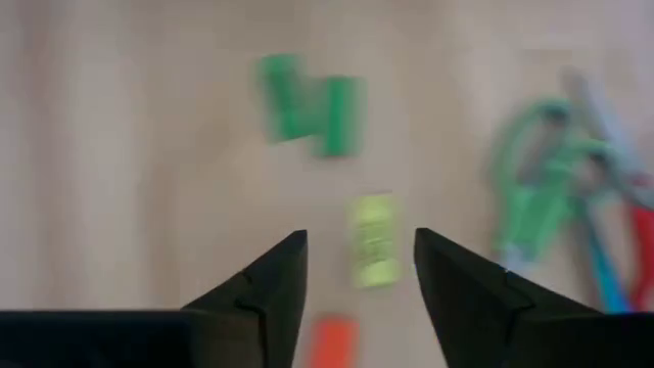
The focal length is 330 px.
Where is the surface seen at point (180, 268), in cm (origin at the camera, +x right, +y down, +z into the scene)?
(-7.9, 4.4, 17.6)

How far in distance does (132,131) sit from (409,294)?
0.591ft

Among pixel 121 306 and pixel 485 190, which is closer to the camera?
pixel 121 306

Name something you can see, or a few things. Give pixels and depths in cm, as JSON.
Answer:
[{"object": "yellow eraser", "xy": [373, 242], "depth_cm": 18.8}]

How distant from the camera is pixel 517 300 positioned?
0.06m

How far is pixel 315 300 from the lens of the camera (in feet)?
0.59

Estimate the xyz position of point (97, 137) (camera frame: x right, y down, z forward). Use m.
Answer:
(-0.127, -0.027, 0.180)

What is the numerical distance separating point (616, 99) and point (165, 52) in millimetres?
288

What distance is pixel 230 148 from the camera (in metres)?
0.19

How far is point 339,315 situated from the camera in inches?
7.15

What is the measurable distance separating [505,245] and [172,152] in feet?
0.66

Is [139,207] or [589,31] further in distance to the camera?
[589,31]

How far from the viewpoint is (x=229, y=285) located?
0.07 metres

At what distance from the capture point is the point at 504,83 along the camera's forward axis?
210mm

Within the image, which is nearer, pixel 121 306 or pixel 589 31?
pixel 121 306

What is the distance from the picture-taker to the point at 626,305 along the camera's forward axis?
19.9 cm

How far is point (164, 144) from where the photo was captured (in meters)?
0.18

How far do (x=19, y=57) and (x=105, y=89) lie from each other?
48mm
